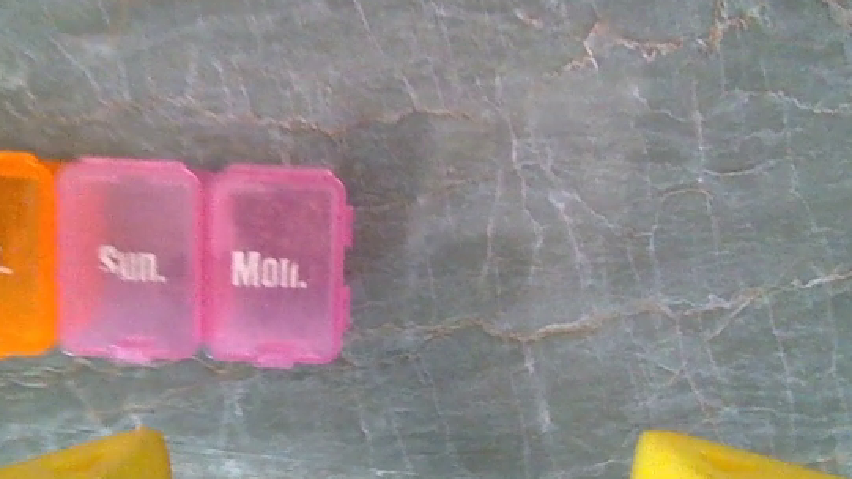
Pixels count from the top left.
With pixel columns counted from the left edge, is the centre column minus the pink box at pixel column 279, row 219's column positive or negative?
positive
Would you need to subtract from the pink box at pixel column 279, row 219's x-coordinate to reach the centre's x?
no
